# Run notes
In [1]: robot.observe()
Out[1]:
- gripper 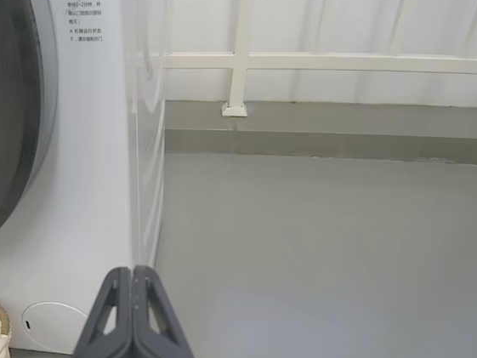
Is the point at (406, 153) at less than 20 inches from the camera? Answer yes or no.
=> no
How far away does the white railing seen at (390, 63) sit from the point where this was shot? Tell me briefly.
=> That's 48.9 inches.
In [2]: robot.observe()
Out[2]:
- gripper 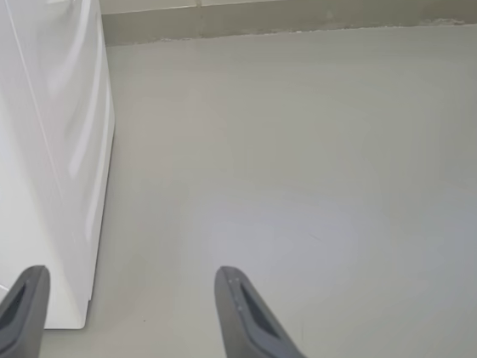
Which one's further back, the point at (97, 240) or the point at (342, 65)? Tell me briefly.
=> Looks like the point at (342, 65).
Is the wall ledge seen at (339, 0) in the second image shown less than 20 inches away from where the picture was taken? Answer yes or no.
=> no
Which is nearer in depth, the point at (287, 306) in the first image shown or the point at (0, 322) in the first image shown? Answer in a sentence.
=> The closer one is the point at (0, 322) in the first image shown.
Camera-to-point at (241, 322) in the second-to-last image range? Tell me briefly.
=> That's 26.3 inches.
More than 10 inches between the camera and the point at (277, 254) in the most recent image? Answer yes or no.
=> yes
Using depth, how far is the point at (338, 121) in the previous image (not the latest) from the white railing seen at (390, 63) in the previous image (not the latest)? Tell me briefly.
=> Close to 7.3 inches.
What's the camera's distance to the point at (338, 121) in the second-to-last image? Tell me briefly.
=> About 49.7 inches.
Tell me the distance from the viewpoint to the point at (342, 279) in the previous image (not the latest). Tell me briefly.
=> 31.1 inches from the camera.
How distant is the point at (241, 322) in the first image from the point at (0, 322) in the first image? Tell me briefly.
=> I'd say 14.3 inches.
